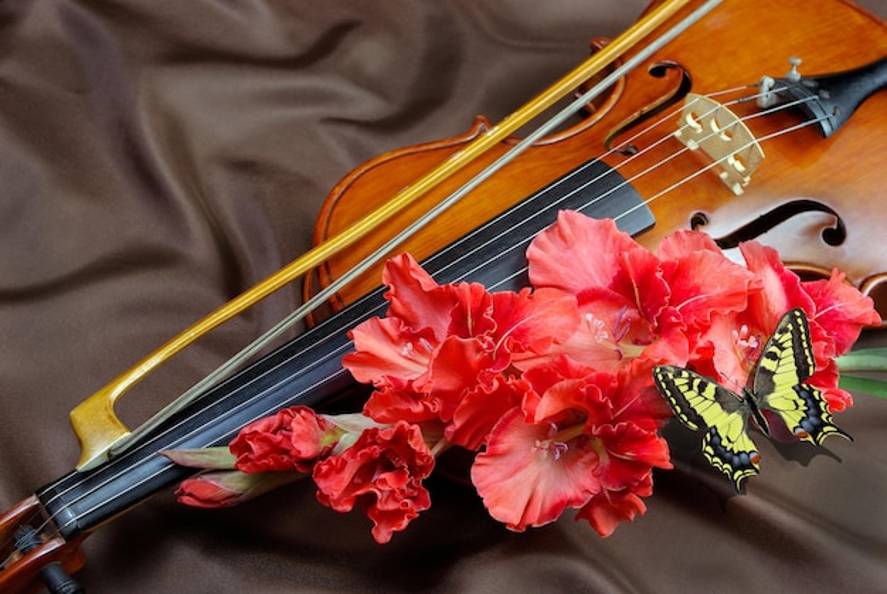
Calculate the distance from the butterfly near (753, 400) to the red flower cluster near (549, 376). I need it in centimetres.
~7.4 cm
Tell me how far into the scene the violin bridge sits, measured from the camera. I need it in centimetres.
~69.9 cm
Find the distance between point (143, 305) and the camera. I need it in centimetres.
~73.0 cm
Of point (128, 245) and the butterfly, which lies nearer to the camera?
The butterfly
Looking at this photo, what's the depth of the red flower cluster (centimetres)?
~55.2 cm
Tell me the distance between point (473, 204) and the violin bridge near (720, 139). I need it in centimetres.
~11.9 cm
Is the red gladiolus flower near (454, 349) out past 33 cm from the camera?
Yes
